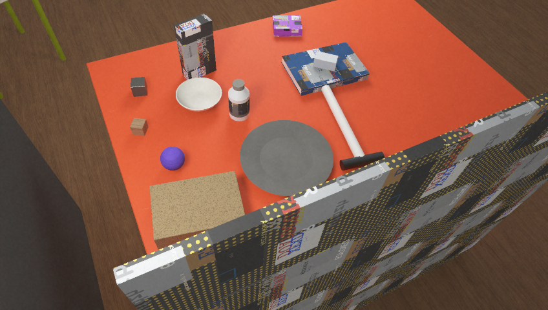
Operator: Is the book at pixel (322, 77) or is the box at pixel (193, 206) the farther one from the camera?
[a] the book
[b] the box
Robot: a
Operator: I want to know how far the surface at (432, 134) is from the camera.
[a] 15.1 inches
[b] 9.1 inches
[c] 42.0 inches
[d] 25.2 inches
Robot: c
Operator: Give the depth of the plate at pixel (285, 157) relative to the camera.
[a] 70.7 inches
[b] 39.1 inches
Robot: b
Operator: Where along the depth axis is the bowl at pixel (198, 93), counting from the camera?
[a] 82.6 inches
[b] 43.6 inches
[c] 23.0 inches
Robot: b
